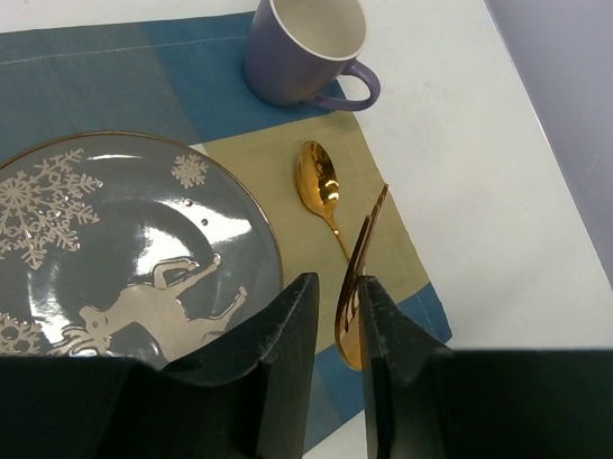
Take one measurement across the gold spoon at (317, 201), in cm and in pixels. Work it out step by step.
Physical size ≈ 3.1 cm
Endpoints: (303, 204), (338, 197)
Size in pixels = √((338 - 303)² + (204 - 197)²) = 36 px
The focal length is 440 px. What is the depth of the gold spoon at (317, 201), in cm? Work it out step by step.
Distance = focal length × physical size / size in pixels = 440 × 3.1 / 36 = 37.9 cm
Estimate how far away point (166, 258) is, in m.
0.320
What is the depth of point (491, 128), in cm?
55.1
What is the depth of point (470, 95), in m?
0.543
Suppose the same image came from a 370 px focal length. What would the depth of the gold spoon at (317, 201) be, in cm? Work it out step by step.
Distance = focal length × physical size / size in pixels = 370 × 3.1 / 36 = 31.9 cm
